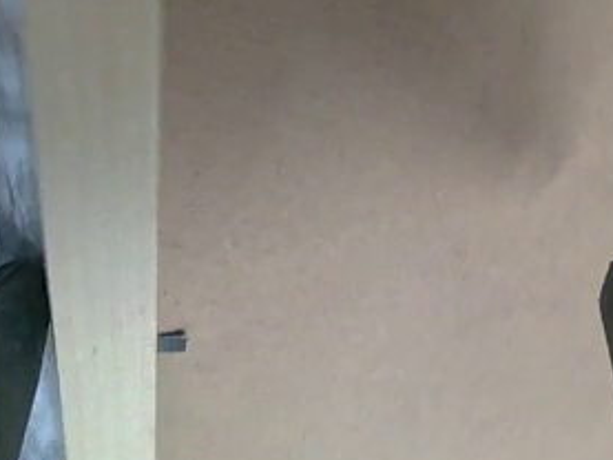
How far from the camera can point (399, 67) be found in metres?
0.145

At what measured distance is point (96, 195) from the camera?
0.135 m

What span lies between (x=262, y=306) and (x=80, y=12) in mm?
74

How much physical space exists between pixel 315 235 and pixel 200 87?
0.132ft

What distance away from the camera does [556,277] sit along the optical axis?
197 mm

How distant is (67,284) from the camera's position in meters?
0.142

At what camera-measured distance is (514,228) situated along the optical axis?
0.182 m

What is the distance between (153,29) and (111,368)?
63 millimetres

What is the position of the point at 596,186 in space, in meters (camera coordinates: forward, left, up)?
(0.180, -0.056, 0.008)

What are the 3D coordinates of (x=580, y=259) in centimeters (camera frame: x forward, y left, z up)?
(19.6, -5.7, -0.6)

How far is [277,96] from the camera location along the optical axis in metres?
0.142

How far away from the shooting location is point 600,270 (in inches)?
7.91

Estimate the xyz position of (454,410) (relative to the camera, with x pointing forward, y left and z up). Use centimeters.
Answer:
(22.2, -3.4, -4.1)

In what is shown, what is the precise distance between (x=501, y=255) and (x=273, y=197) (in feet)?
0.177

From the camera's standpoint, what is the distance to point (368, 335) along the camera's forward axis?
19.1cm

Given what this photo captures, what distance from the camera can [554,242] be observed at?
189 mm

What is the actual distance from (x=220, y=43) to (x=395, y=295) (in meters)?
0.071
